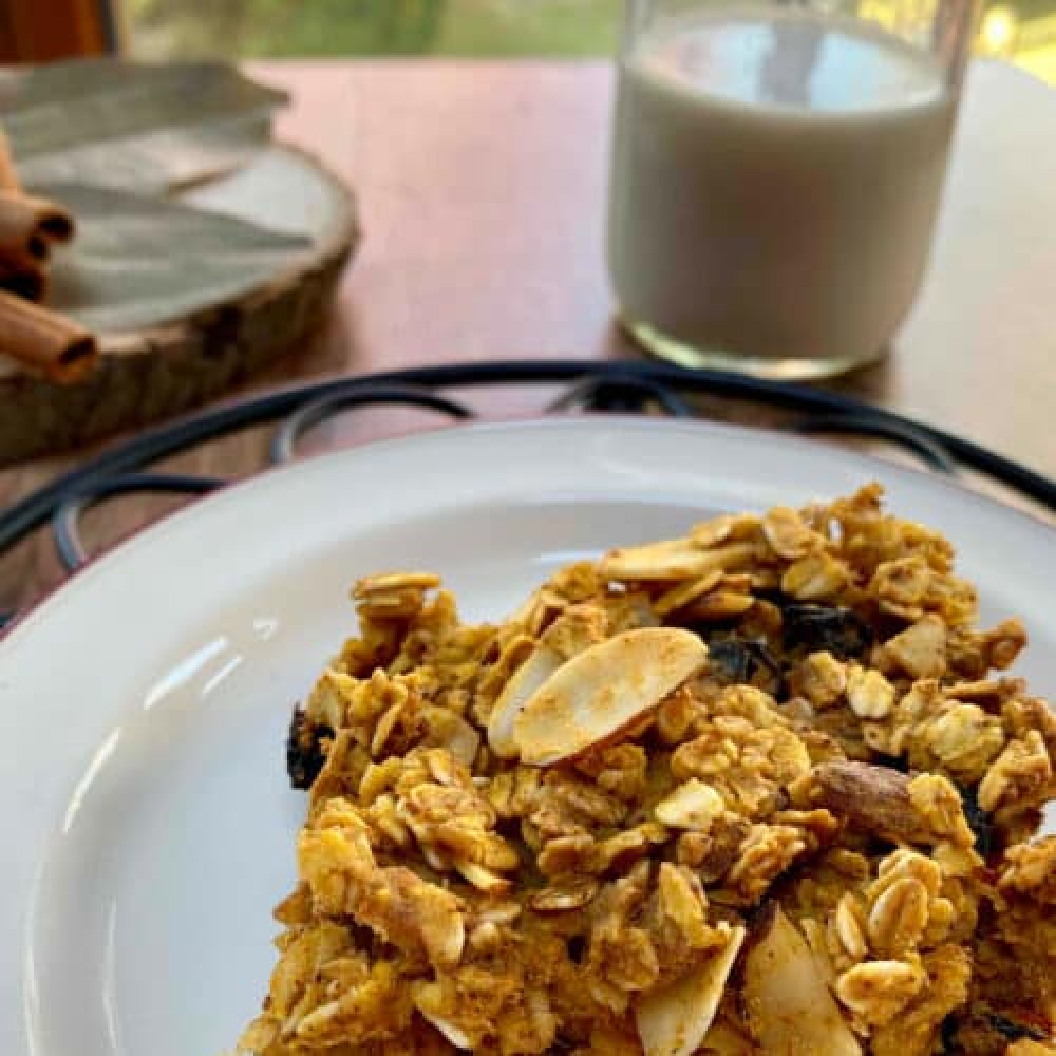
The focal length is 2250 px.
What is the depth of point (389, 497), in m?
0.276
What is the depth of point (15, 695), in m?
0.238
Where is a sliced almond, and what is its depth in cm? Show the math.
Location: (605, 691)
Opposite edges: (516, 746), (695, 636)
Span in pixels = √((695 − 516)² + (746 − 636)²) = 210 px
Actual span ≈ 2.0 cm
Distance = focal length × actual span ÷ span in pixels = 2250 × 2.0 ÷ 210 = 21.4 cm
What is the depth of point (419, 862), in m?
0.204
